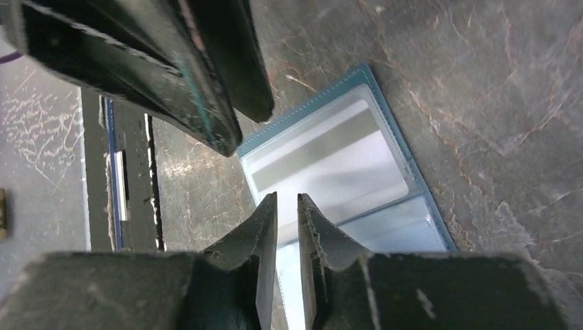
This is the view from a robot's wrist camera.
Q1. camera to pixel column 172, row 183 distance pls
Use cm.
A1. About 25.4cm from the camera.

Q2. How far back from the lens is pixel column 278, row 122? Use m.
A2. Roughly 0.191m.

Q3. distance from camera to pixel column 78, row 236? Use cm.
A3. Its depth is about 33.3cm.

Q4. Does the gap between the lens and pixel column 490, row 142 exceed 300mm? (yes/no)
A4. No.

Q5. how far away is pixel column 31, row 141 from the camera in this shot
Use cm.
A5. The depth is 41.6cm.

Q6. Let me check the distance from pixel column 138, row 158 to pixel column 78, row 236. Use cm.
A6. Best guess: 14.0cm.

